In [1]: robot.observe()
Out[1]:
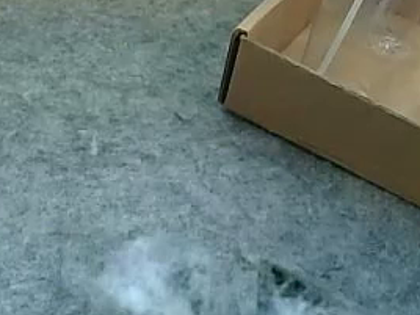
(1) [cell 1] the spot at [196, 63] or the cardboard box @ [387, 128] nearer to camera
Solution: cardboard box @ [387, 128]
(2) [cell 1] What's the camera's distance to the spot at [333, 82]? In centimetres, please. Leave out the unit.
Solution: 28.2
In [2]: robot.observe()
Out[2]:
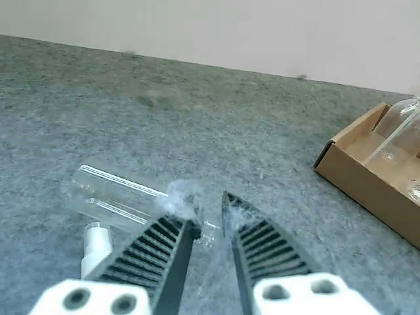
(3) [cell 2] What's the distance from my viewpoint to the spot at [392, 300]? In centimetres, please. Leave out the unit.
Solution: 22.4
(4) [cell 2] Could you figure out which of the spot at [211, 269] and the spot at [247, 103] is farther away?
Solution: spot at [247, 103]
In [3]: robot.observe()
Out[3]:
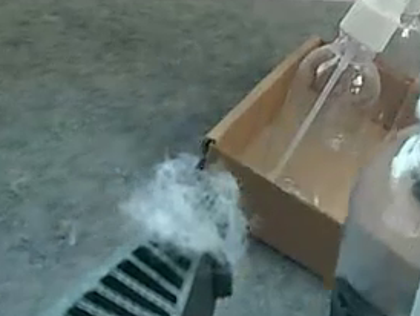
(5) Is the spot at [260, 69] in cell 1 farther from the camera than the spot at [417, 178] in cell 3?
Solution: Yep
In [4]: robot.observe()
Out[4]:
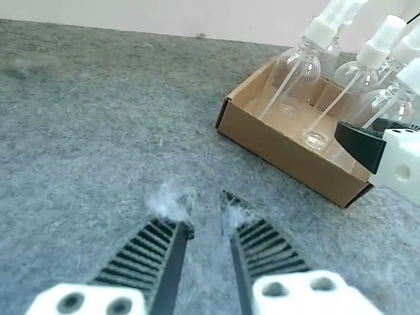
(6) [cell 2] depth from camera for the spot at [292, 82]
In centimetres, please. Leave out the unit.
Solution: 45.9
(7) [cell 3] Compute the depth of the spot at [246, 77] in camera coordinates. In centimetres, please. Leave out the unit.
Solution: 45.7
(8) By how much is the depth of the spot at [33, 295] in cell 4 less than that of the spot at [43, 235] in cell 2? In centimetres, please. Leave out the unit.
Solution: 4.1
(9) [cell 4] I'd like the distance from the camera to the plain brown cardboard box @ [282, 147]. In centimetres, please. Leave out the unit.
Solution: 27.6
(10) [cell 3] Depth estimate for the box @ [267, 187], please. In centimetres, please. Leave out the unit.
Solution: 33.0
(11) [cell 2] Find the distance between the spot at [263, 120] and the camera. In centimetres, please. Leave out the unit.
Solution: 36.7
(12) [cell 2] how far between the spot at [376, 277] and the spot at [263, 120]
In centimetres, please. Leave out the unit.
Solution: 20.3
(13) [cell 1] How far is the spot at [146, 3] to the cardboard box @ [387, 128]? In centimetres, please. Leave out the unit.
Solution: 15.7
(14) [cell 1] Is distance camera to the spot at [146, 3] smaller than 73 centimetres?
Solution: Yep
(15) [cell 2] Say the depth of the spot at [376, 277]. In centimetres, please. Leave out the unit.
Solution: 23.6
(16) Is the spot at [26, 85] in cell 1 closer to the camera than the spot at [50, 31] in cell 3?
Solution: Yep
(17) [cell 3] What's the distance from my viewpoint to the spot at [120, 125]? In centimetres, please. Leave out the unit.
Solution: 39.5
